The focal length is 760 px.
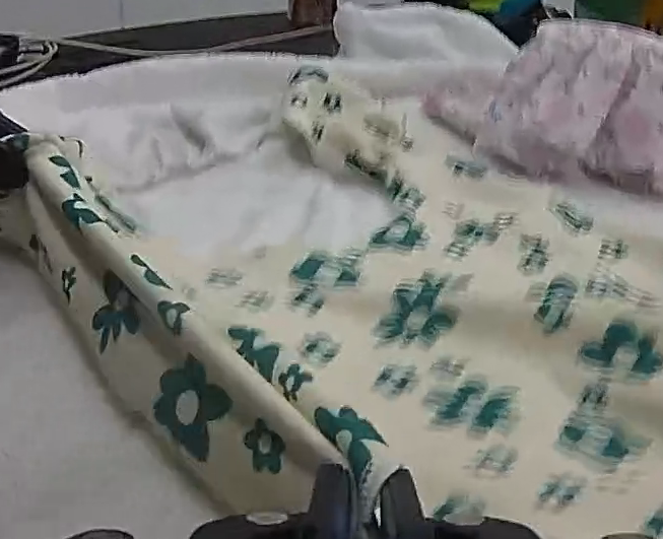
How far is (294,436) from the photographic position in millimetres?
179

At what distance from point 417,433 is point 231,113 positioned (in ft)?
1.120

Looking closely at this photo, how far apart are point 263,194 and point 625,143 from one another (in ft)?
0.752

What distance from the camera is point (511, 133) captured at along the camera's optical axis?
0.471 m

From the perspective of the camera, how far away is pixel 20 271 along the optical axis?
12.85 inches

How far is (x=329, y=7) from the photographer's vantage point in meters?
0.954

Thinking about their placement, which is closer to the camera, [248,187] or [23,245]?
[23,245]

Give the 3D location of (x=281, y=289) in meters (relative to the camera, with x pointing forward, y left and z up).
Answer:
(0.317, 0.021, -0.008)

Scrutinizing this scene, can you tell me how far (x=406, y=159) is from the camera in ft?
1.432

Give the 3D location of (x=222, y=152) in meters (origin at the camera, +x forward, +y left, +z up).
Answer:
(0.454, 0.066, 0.071)

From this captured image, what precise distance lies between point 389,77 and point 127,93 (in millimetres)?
216

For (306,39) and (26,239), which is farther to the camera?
(306,39)

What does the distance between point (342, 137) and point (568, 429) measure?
258mm

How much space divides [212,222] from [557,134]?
221mm

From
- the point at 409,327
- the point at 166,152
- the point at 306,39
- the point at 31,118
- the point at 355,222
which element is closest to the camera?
the point at 409,327

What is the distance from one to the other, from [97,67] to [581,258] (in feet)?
1.813

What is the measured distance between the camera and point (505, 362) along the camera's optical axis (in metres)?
0.280

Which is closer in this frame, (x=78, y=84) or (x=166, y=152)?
(x=166, y=152)

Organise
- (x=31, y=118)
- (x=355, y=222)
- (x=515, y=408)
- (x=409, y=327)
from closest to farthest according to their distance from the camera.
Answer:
(x=515, y=408)
(x=409, y=327)
(x=355, y=222)
(x=31, y=118)

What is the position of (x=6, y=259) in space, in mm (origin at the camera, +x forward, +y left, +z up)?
(336, 153, 6)

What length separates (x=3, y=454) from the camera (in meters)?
0.233

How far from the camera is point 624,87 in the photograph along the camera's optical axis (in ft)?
1.519

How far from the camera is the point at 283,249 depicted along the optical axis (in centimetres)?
35.9
